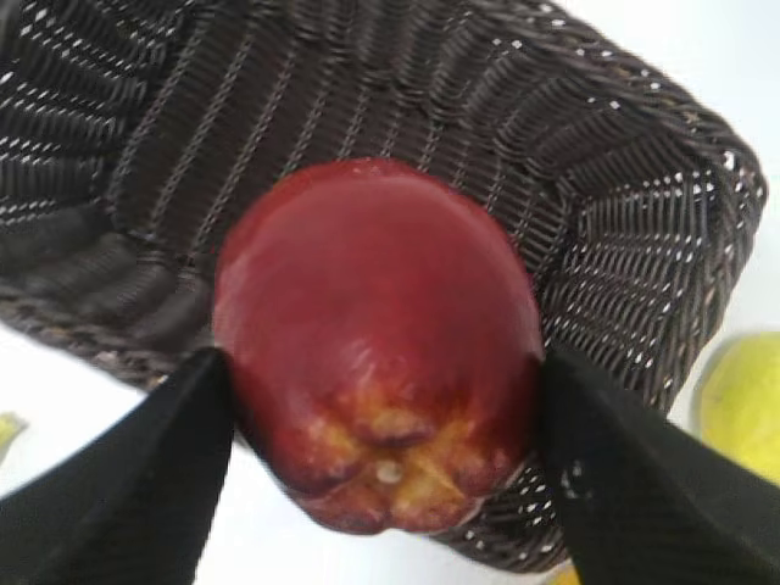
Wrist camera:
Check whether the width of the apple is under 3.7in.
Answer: yes
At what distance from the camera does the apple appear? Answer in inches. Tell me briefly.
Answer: Roughly 3.8in.
